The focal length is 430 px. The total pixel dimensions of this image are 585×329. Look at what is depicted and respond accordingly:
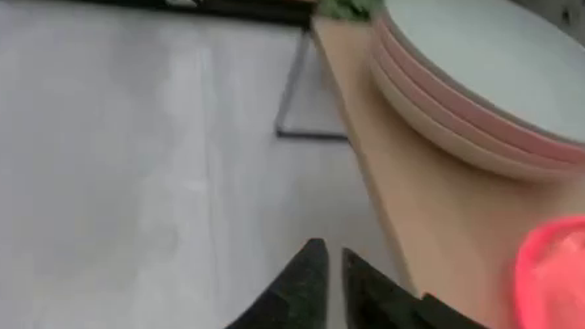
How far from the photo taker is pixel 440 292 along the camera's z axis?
209mm

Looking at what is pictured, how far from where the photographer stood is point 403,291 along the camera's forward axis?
0.252ft

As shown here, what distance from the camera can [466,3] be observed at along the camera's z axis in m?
0.339

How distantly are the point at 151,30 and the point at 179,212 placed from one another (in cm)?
29.3

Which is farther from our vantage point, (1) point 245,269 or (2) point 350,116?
(1) point 245,269

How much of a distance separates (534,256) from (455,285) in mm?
46

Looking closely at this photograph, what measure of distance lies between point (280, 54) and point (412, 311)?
0.546m

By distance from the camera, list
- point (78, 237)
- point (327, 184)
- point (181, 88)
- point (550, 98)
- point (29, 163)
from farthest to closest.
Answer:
point (181, 88)
point (327, 184)
point (29, 163)
point (78, 237)
point (550, 98)

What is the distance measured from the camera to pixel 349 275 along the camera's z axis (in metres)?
0.091

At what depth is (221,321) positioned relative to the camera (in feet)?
1.036

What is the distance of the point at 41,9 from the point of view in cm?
53.1

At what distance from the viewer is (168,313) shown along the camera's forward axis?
31.0 cm

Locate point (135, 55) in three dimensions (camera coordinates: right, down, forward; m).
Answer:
(-0.189, -0.131, 0.511)

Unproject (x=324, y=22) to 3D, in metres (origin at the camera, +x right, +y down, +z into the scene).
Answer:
(0.028, -0.123, 0.375)

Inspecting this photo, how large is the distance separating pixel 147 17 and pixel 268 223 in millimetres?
356

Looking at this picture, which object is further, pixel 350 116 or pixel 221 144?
pixel 221 144

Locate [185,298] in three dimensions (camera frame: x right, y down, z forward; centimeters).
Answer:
(-8.3, 10.3, 32.1)

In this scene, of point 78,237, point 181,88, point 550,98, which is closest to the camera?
point 550,98

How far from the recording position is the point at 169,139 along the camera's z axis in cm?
43.1

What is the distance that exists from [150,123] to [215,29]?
0.699 ft

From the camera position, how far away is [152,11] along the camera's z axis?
58.5 cm

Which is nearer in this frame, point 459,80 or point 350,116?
point 459,80

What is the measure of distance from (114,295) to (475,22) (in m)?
0.342
